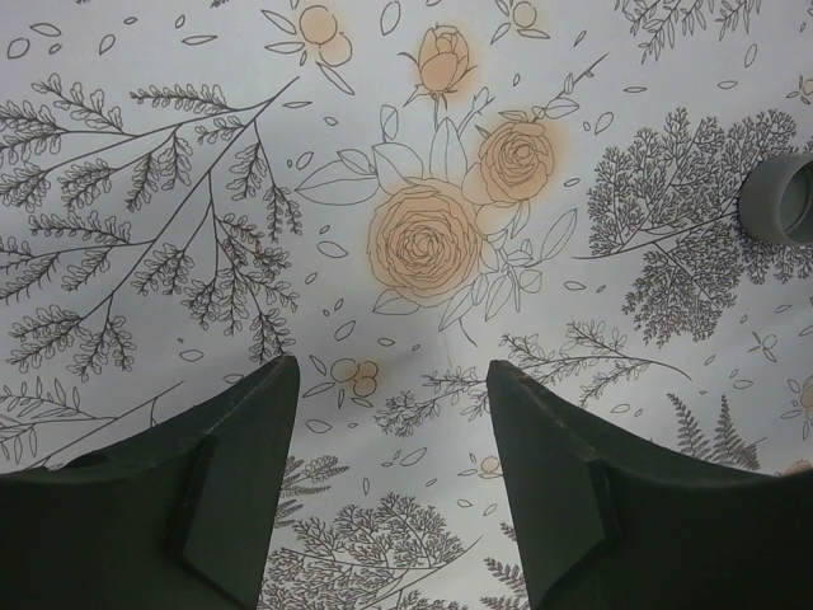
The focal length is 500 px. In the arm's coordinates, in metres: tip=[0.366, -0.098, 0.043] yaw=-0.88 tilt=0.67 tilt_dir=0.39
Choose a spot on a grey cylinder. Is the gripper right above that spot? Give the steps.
Grey cylinder: at (778, 191)
Where the gripper would land: (376, 344)
Offset right in the picture ≈ 0.140 m
Offset up in the picture ≈ 0.053 m
Picture right, in the arm's axes = (cos(yaw), sin(yaw)) = (cos(-0.88), sin(-0.88)) = (0.637, -0.771)
Picture up, in the arm's axes = (-sin(yaw), cos(yaw)) = (0.771, 0.637)
Move = offset right × picture right + offset up × picture up = 0.140 × (0.637, -0.771) + 0.053 × (0.771, 0.637) = (0.130, -0.074) m
Target = tip + move = (0.366, -0.098) + (0.130, -0.074) = (0.496, -0.172) m
Length of the move = √(0.130² + (-0.074)²) = 0.150 m
Lined up (within 0.02 m)? 0.150 ≥ 0.02, so no
